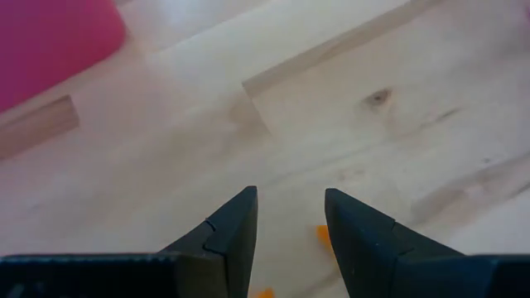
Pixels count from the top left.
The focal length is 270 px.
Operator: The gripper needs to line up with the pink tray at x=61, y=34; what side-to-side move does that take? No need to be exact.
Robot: Left 0.12m
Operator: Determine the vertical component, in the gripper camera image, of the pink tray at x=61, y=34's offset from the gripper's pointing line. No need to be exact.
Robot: Up 0.07m
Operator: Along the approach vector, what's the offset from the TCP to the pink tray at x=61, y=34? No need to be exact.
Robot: 0.05m
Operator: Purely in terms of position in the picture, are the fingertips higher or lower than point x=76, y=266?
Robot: Higher
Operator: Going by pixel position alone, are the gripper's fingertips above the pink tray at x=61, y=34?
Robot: No
